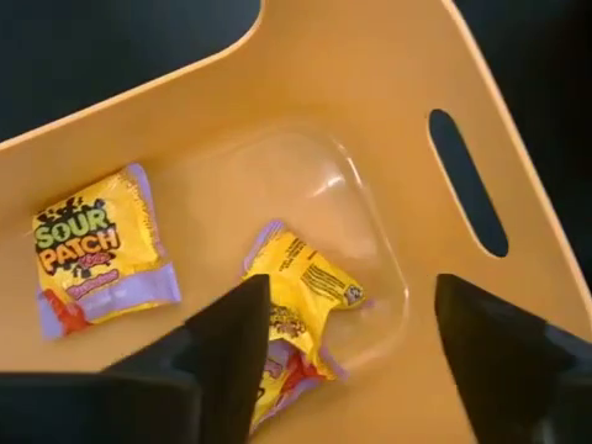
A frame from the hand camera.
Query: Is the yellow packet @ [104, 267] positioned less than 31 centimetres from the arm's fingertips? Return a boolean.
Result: true
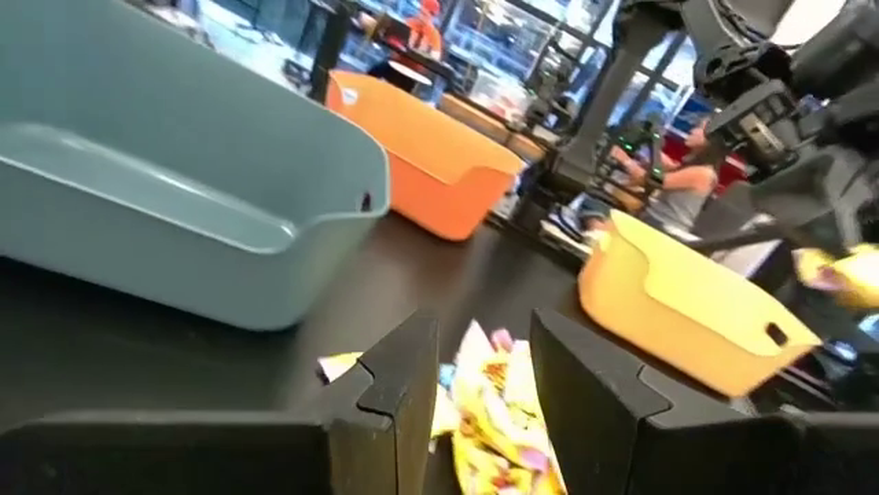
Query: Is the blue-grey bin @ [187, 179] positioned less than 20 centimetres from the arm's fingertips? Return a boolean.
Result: false
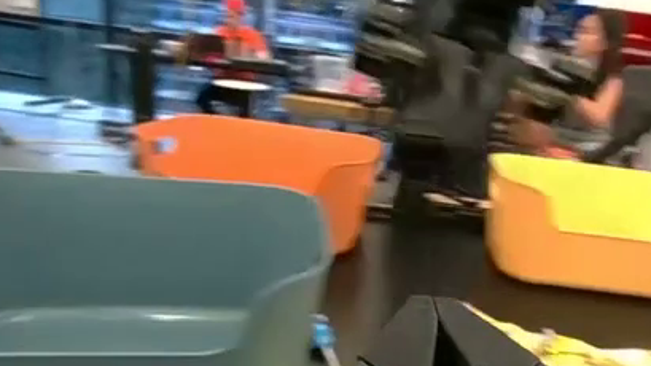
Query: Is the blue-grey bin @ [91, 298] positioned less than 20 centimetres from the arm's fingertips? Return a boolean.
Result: false
